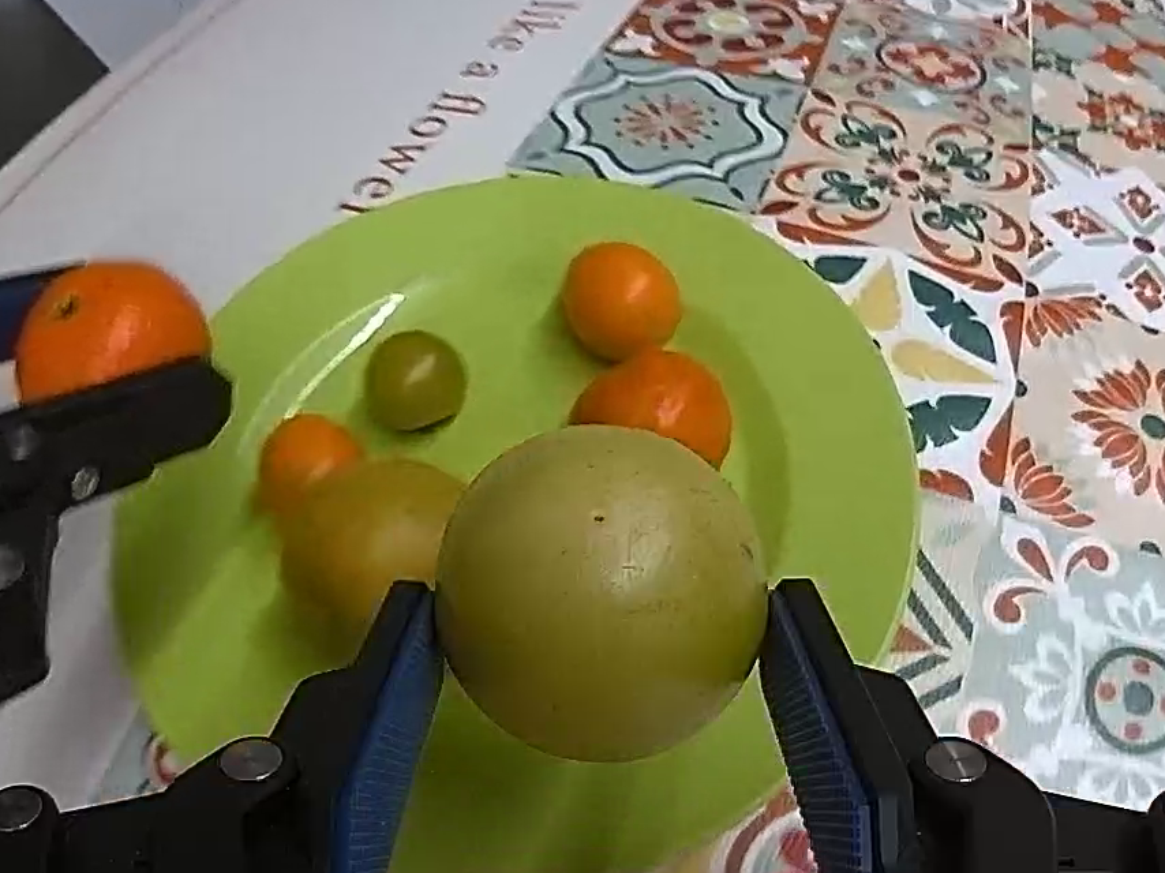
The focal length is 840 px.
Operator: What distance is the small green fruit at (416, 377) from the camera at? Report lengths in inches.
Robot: ~8.9 in
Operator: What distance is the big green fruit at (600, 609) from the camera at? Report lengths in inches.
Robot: ~4.1 in
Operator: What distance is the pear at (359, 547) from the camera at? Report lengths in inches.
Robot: ~6.6 in
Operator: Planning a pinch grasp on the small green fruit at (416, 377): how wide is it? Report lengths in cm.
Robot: ~2.9 cm
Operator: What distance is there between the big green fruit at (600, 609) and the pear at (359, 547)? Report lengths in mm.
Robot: ~82 mm
